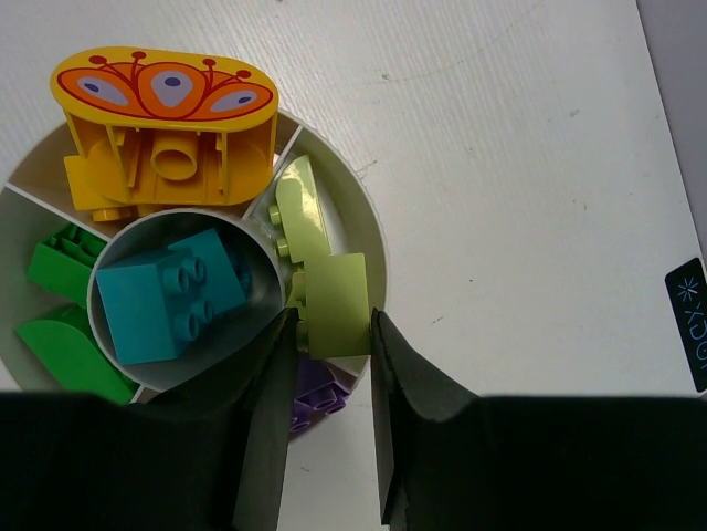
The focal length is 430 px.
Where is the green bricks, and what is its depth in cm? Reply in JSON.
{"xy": [61, 266], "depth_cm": 15.9}
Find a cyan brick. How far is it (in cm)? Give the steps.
Position in the image: (166, 293)
Opposite edges: (107, 319), (212, 291)
Span in pixels = √((212 - 107)² + (319 - 291)²) = 109 px
True span ≈ 3.3 cm
Depth = focal length × true span / span in pixels = 430 × 3.3 / 109 = 13.0 cm
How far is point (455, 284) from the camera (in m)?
0.288
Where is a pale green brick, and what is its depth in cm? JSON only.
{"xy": [331, 290], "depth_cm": 13.6}
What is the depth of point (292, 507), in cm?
29.0
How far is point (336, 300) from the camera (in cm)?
13.6
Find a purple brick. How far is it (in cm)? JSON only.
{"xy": [315, 385], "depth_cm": 15.7}
